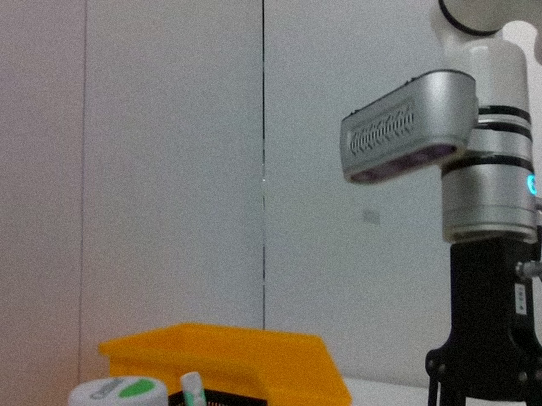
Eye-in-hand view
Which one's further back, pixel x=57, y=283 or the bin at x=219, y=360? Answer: Pixel x=57, y=283.
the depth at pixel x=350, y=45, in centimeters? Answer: Approx. 86.1 cm.
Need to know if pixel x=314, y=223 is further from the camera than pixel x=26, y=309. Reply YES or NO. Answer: YES.
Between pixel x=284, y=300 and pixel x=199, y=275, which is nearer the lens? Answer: Pixel x=199, y=275.
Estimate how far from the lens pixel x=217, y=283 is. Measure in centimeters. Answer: Approx. 80.0 cm.
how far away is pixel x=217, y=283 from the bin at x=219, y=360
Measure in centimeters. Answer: Approx. 35.6 cm.
